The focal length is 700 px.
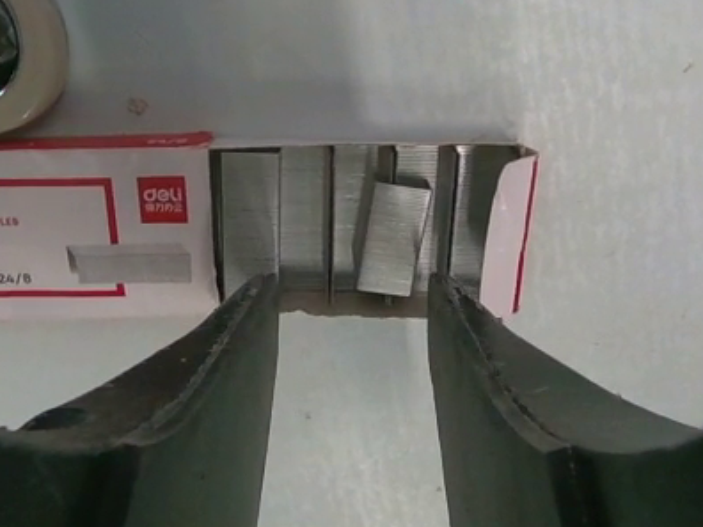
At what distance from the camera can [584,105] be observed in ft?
0.486

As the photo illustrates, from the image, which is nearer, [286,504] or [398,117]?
[398,117]

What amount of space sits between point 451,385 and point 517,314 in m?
0.062

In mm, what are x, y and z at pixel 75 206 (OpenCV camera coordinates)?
(-57, -12, 142)

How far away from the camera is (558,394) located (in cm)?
8.5

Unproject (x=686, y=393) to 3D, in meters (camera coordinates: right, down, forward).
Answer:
(0.085, 0.033, 0.178)

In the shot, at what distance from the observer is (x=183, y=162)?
14.0 cm

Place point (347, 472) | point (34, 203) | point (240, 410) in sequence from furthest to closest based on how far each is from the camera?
point (347, 472), point (34, 203), point (240, 410)

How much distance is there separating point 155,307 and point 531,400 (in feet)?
0.310

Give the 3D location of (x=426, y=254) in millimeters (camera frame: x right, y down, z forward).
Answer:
(17, -2, 154)

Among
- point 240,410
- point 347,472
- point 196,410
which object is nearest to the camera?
point 196,410

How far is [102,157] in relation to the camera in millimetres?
139

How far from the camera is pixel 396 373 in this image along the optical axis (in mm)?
174

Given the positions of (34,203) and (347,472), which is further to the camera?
(347,472)

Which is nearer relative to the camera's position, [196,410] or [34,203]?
[196,410]

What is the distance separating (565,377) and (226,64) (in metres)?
0.094

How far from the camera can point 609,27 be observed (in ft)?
0.465

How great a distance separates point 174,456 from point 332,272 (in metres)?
0.089

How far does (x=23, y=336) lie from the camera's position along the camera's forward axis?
6.61 inches

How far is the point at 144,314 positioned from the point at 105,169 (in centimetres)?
3.3

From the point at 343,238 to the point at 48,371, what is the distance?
81 mm

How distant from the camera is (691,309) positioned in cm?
16.9

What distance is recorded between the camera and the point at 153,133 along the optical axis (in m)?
0.148
